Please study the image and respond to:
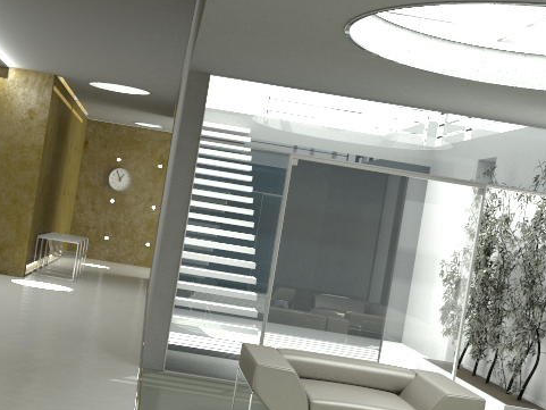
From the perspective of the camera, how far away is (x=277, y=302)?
9060mm

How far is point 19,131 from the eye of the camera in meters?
15.8

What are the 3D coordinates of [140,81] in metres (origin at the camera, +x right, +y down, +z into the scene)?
(-2.01, -1.88, 15.18)

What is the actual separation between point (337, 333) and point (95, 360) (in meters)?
2.19

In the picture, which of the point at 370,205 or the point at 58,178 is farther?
the point at 58,178

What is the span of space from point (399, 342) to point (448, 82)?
8.60 feet

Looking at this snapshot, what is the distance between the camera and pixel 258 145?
9086mm

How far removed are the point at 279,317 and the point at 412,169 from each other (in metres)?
1.79

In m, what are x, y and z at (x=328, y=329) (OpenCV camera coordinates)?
(0.49, 1.12, 9.11)

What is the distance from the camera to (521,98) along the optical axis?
7943 millimetres

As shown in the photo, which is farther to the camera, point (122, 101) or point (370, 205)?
point (122, 101)

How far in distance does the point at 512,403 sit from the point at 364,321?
1864 mm

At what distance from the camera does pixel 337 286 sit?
29.9ft

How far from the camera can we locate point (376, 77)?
7.96 meters

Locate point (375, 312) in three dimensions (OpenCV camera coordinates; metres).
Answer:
(0.91, 0.97, 9.16)

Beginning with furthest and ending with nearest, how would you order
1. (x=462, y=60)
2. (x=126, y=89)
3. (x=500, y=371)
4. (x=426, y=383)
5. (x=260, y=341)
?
(x=126, y=89) → (x=500, y=371) → (x=260, y=341) → (x=462, y=60) → (x=426, y=383)

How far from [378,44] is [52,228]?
13.6m

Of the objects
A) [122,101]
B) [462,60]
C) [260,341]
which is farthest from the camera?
[122,101]

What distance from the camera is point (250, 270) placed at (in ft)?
29.8

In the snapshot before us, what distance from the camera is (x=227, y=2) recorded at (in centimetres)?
599

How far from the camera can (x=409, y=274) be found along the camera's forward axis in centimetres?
920

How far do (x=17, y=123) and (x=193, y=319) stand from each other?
7945 millimetres
